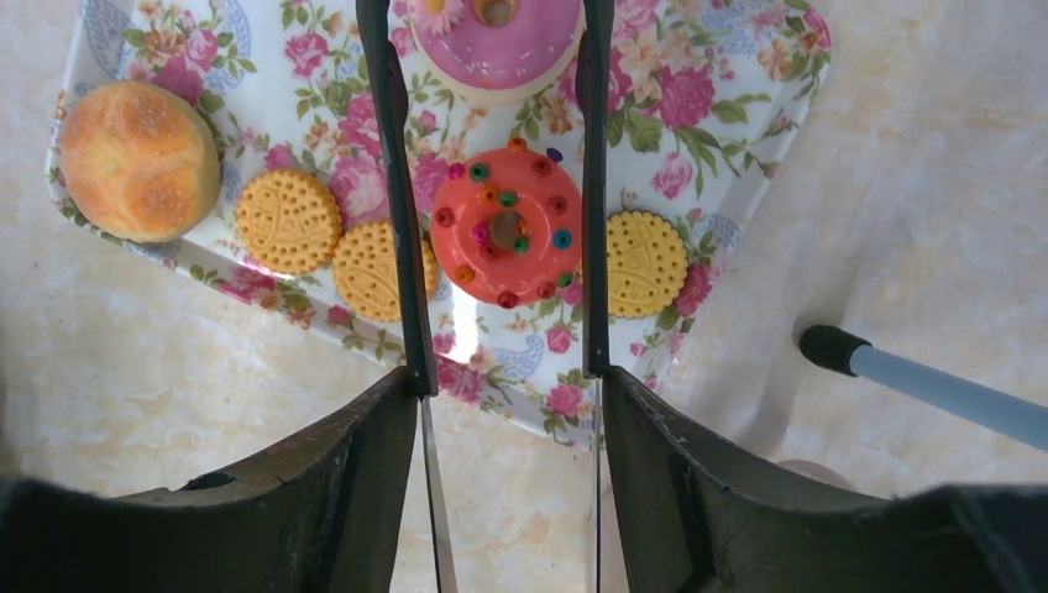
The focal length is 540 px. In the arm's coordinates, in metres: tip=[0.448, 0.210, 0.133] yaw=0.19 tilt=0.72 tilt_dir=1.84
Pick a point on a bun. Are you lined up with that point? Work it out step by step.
Bun: at (136, 142)
Going straight down, the gripper lands at: (529, 308)
Offset right in the picture ≈ -0.157 m
Offset up in the picture ≈ 0.071 m
Picture right, in the arm's axes = (cos(yaw), sin(yaw)) = (cos(0.19), sin(0.19)) = (0.982, 0.189)
Picture up, in the arm's axes = (-sin(yaw), cos(yaw)) = (-0.189, 0.982)
Move = offset right × picture right + offset up × picture up = -0.157 × (0.982, 0.189) + 0.071 × (-0.189, 0.982) = (-0.168, 0.040) m
New position = tip + move = (0.448, 0.210) + (-0.168, 0.040) = (0.280, 0.250) m
Length of the move = √((-0.168)² + 0.040²) = 0.173 m
Lined up (within 0.02 m)? 0.173 ≥ 0.02, so no
